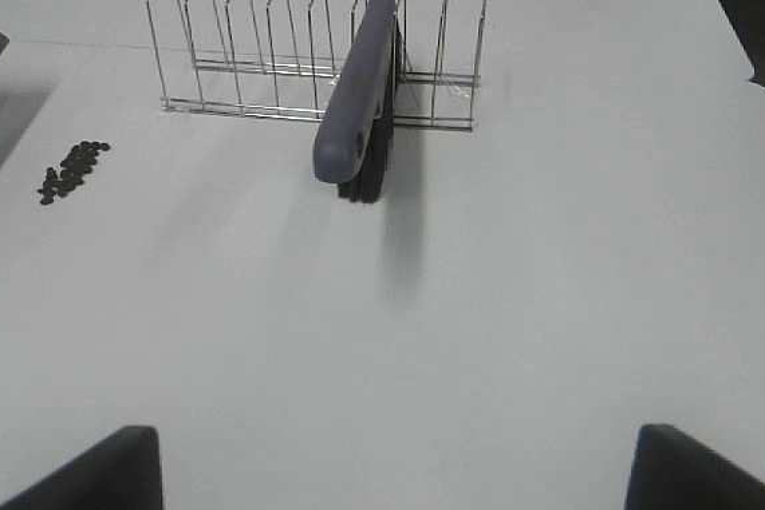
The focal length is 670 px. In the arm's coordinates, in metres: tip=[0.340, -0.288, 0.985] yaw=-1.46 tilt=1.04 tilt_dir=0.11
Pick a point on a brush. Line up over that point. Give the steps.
Brush: at (357, 113)
Going straight down, the gripper lands: below the image
Gap right in the image ~ -0.018 m
Gap up in the image ~ 0.304 m
Image right, in the arm's axes = (cos(yaw), sin(yaw)) = (cos(-1.46), sin(-1.46)) = (0.111, -0.994)
Image up, in the arm's axes = (-sin(yaw), cos(yaw)) = (0.994, 0.111)
Move = gap right * image right + gap up * image up = -0.018 * (0.111, -0.994) + 0.304 * (0.994, 0.111) = (0.300, 0.052) m
New position = tip + move = (0.340, -0.288) + (0.300, 0.052) = (0.640, -0.236) m
Length of the move = sqrt(0.300**2 + 0.052**2) = 0.304 m
Lined up to begin with (within 0.02 m)? 0.304 >= 0.02, so no
